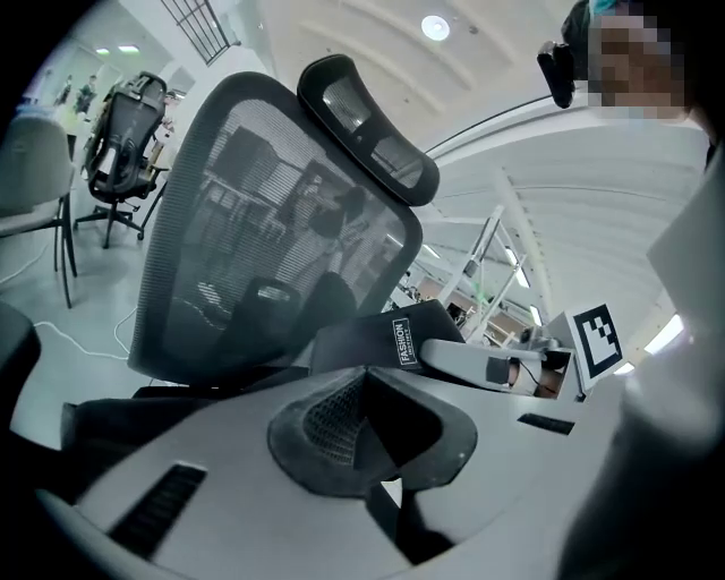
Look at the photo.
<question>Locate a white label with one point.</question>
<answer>[402, 339]</answer>
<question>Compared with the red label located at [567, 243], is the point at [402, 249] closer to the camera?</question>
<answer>No red label visible.</answer>
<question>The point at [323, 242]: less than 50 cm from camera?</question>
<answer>Yes.</answer>
